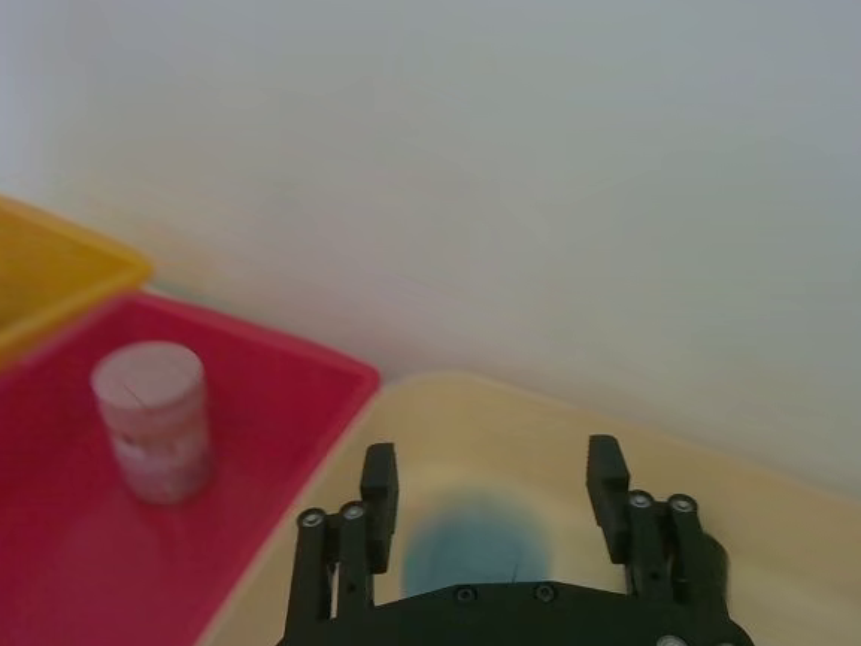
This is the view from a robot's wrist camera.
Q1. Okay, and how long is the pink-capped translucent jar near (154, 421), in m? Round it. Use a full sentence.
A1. The length of the pink-capped translucent jar near (154, 421) is about 0.09 m.

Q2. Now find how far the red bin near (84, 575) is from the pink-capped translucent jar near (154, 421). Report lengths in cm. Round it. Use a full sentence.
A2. The segment joining the pink-capped translucent jar near (154, 421) and the red bin near (84, 575) has a length of 9 cm.

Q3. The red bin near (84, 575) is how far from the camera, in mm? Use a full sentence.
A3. The red bin near (84, 575) is at a depth of 286 mm.

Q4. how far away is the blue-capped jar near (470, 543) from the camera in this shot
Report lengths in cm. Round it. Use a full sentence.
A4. The camera is separated from the blue-capped jar near (470, 543) by 34 cm.

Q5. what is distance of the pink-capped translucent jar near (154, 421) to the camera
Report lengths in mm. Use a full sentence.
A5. From where the picture was taken, the pink-capped translucent jar near (154, 421) is about 281 mm away.

